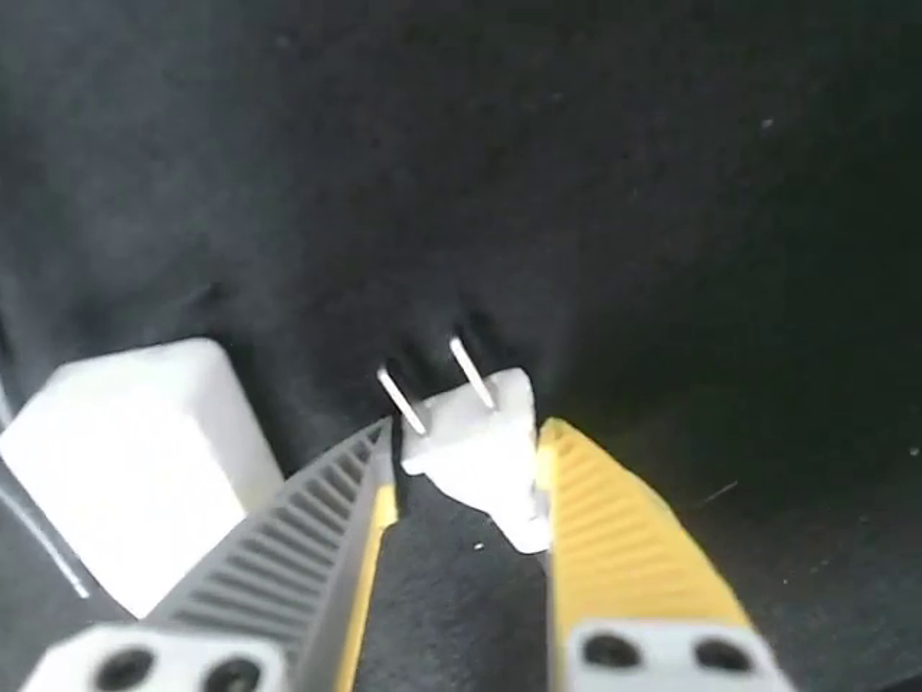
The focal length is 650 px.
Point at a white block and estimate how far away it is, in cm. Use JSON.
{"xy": [141, 453], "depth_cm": 9.8}
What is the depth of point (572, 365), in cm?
11.0
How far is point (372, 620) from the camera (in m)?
0.14
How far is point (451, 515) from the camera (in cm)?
12.8
